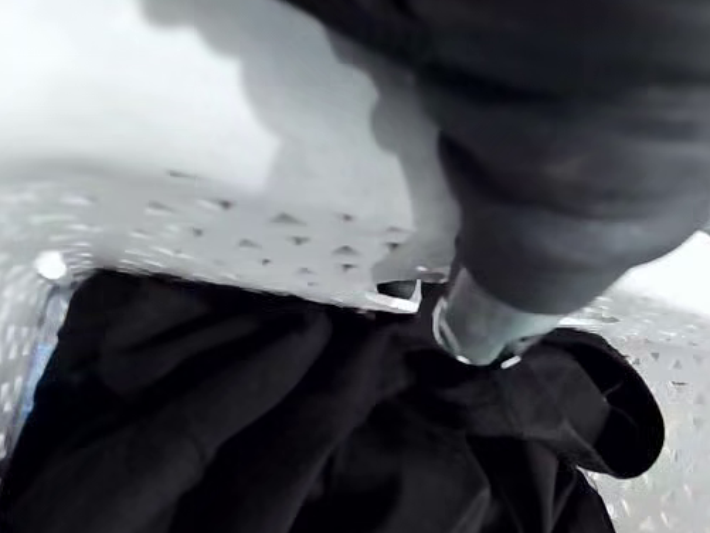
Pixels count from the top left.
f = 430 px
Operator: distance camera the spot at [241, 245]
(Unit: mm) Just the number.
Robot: 108
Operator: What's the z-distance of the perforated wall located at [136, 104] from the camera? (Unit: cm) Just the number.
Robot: 6
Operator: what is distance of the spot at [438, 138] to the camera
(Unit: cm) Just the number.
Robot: 7
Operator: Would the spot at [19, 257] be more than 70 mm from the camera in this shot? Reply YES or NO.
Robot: YES
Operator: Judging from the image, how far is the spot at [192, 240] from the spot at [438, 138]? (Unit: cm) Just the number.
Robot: 7
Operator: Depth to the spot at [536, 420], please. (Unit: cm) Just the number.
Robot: 18
